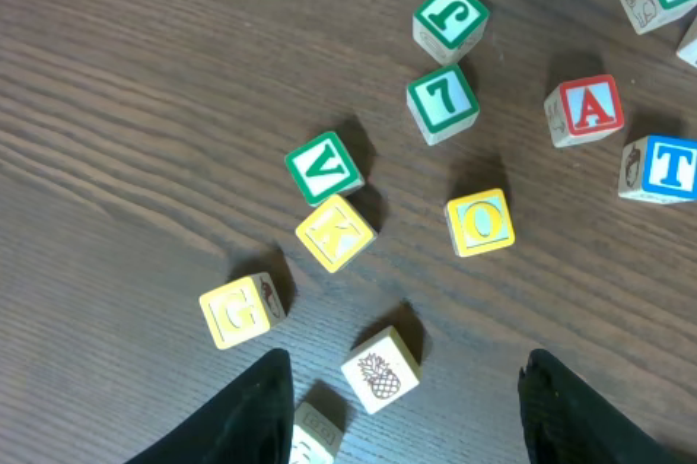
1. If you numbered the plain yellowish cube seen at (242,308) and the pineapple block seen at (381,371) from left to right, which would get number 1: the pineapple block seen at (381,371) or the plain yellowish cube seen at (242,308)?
the plain yellowish cube
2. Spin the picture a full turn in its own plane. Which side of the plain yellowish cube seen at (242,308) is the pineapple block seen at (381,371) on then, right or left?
right
